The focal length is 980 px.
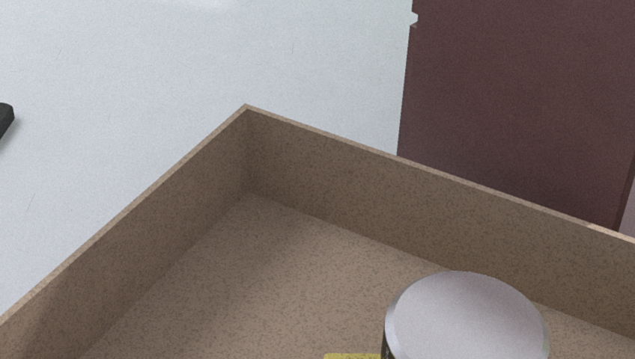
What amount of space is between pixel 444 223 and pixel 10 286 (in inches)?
11.07

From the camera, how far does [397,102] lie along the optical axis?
32.05 inches

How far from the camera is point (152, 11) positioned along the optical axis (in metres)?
0.92

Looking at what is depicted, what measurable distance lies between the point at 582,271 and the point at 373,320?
0.430 feet

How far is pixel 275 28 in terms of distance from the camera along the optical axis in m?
0.91

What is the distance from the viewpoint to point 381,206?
65.0 cm

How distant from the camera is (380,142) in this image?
0.77 meters

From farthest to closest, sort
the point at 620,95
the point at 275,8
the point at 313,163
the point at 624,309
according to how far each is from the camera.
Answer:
1. the point at 275,8
2. the point at 313,163
3. the point at 624,309
4. the point at 620,95

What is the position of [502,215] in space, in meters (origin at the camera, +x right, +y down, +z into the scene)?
(0.114, 0.022, 0.603)

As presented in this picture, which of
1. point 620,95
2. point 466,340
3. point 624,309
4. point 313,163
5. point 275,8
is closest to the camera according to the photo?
point 466,340

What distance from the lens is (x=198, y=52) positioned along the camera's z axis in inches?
34.09

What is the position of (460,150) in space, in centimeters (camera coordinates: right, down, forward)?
(9.7, -1.9, 66.1)

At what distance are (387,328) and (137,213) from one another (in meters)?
0.17

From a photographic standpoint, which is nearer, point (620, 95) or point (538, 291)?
point (620, 95)

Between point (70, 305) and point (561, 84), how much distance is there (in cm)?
31.1

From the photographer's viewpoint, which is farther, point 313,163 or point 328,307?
point 313,163

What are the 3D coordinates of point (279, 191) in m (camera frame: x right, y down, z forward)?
(-0.027, 0.008, 0.690)

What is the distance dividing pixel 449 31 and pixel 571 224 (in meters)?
0.14

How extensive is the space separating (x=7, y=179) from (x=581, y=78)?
41.0cm

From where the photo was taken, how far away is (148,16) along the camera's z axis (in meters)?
0.91

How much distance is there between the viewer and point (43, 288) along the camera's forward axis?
0.52m

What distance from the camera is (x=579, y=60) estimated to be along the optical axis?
563 millimetres

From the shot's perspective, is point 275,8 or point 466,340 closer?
point 466,340
